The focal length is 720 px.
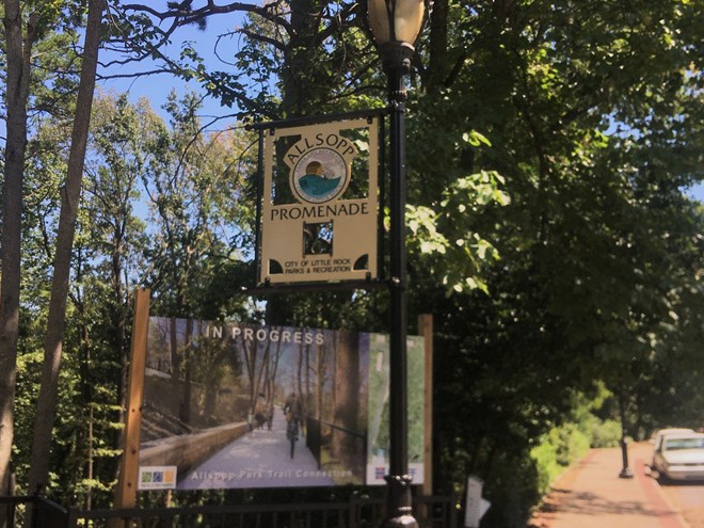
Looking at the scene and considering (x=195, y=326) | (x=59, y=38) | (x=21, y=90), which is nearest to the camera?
(x=195, y=326)

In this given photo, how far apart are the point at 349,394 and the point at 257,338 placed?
3.28ft

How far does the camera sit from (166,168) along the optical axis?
11.7 m

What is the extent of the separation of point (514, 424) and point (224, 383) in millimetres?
5877

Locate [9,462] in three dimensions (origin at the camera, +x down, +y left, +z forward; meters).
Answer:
(1.78, 3.08, 6.35)

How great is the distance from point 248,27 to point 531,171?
4.14 m

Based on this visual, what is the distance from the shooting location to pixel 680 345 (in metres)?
7.98

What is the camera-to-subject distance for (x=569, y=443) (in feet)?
85.6

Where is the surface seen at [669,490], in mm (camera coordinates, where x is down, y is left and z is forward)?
(6164, -8638, 19875)

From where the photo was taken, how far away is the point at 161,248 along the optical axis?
11.5 meters

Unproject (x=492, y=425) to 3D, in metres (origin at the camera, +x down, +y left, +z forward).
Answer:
(2.14, -1.86, 9.62)

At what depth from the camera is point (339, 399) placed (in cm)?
628

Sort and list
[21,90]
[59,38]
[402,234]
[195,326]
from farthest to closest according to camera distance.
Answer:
[59,38]
[21,90]
[195,326]
[402,234]

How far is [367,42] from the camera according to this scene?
9374mm

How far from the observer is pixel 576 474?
2393 cm

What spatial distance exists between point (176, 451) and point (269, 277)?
5.03ft

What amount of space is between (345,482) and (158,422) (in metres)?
1.74

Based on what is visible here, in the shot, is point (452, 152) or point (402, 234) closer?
point (402, 234)

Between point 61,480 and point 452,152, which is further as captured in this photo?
point 61,480

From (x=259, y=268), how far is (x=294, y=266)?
0.32 meters

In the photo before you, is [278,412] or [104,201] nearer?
[278,412]

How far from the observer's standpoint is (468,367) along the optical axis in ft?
31.0

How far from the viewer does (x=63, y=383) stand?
35.4 ft
